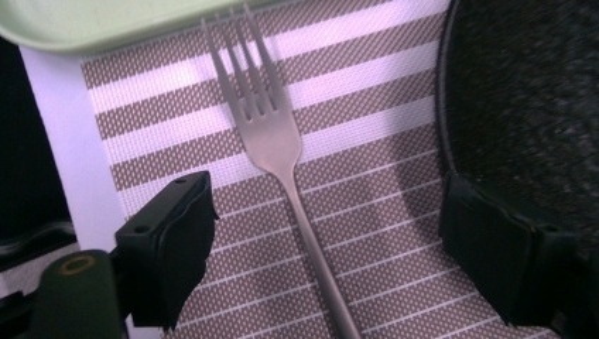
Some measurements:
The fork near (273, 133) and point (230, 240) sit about 0.049 m from each other.
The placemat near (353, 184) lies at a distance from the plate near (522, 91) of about 0.076 m.
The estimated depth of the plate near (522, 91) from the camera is 0.121 m.
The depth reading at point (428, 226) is 0.131 m.
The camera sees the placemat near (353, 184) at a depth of 0.131 m.
